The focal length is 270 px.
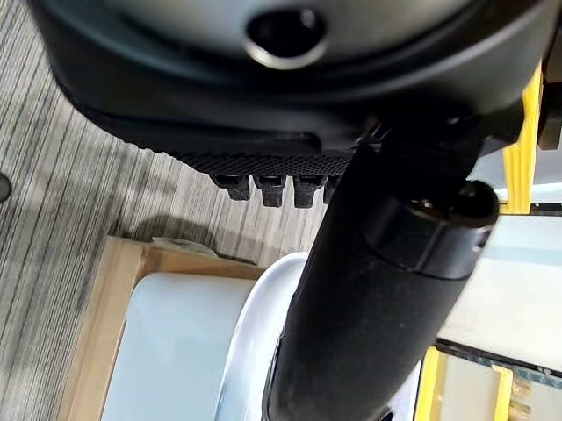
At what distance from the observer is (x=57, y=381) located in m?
0.45

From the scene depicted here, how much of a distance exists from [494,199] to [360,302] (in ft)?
0.13

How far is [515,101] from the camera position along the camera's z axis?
0.180 feet

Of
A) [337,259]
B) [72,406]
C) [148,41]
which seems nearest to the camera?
[148,41]

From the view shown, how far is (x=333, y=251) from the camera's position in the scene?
0.234 ft

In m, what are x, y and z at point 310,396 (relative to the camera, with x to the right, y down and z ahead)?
(0.005, 0.055, 0.084)

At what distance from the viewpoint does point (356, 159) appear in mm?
65

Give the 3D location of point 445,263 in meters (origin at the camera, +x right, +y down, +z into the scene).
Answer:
(0.035, 0.010, 0.062)

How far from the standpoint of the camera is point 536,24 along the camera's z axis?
41 mm

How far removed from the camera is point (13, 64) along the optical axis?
0.38 m

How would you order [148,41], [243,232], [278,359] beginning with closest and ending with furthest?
[148,41]
[278,359]
[243,232]

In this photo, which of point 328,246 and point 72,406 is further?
point 72,406

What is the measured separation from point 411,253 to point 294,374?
5.5cm

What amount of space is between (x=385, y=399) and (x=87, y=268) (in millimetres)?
547

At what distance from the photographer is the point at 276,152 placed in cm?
6.6

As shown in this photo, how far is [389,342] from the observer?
0.07 m

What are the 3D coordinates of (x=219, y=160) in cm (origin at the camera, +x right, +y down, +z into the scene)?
(-2.4, -2.0, 8.4)

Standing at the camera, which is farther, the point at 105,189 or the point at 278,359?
the point at 105,189

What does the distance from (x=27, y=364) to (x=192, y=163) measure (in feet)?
1.87

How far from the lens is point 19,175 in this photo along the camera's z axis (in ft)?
1.30

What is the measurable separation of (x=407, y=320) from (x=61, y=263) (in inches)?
21.97

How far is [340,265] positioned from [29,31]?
0.60 m
